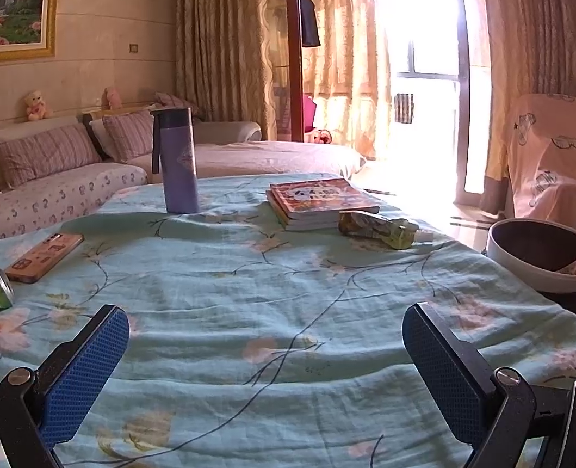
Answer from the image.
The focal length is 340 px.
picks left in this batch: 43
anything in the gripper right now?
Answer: No, nothing held.
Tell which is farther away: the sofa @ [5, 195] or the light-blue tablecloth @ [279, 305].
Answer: sofa
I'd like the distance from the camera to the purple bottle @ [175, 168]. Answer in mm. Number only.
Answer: 545
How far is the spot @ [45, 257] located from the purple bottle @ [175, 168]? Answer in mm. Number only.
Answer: 266
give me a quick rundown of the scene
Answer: A table with a patterned cloth fills the foreground, with a tall cylinder, a stack of books or magazines, a flat brown item and a white round bowl-like container on it. Behind it is a living area with cushioned seating, stuffed toys, curtains and a bright doorway or window. Two dark gripper fingers show at the lower left and right.
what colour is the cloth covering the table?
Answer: It's light blue with a faint floral pattern.
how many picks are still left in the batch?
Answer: There are 43 picks left.
